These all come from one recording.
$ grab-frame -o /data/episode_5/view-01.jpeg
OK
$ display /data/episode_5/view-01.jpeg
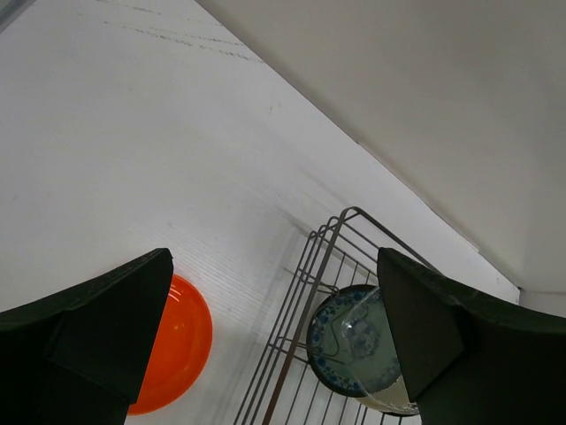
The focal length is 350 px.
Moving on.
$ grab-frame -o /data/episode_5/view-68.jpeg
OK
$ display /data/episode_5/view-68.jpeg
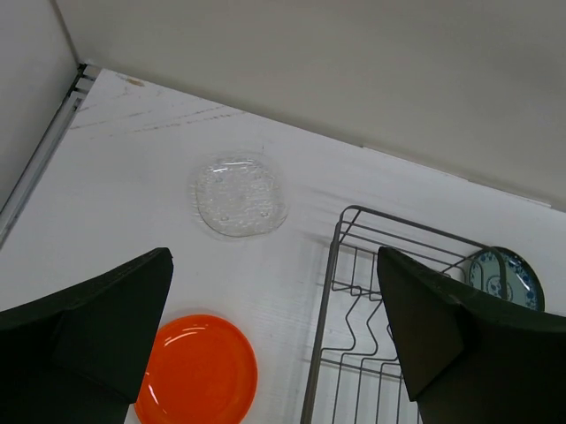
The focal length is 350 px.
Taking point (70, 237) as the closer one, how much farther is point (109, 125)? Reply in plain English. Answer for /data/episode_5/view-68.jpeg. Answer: Roughly 7.4 centimeters farther from the camera.
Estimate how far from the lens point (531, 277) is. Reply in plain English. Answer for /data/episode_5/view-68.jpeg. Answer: 60.8 centimeters or so.
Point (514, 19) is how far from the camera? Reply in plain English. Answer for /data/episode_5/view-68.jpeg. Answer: I'd estimate 39.8 centimeters.
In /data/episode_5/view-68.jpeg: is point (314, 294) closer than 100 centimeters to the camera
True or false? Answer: True.
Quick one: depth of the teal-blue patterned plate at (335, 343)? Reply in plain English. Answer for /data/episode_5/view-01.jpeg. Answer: I'd estimate 46.9 centimeters.
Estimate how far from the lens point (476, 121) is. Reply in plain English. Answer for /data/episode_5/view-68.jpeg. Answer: Depth: 55.1 centimeters.
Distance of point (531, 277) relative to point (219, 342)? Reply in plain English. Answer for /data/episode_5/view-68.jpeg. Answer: 54.8 centimeters
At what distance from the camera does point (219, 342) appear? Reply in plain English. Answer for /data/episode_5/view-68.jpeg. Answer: I'd say 45.3 centimeters.
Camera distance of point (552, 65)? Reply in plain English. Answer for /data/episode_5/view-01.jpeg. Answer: I'd estimate 39.5 centimeters.
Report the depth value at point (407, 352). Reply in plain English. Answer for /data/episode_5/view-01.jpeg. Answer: Maybe 11.5 centimeters.
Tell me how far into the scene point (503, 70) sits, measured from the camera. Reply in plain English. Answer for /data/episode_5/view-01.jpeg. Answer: Point (503, 70) sits about 42.1 centimeters away.
